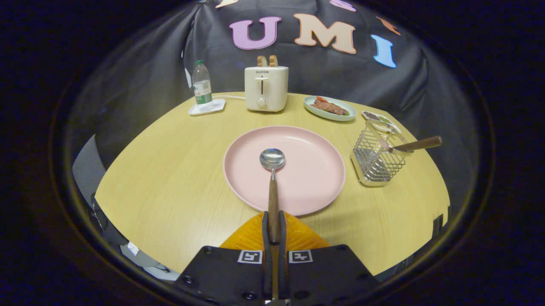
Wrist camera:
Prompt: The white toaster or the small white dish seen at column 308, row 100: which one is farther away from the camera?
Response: The small white dish.

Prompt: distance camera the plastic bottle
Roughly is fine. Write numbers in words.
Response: Three hundred sixty-three millimetres.

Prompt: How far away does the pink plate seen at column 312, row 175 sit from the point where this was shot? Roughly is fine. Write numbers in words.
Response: Two hundred thirty-four millimetres.

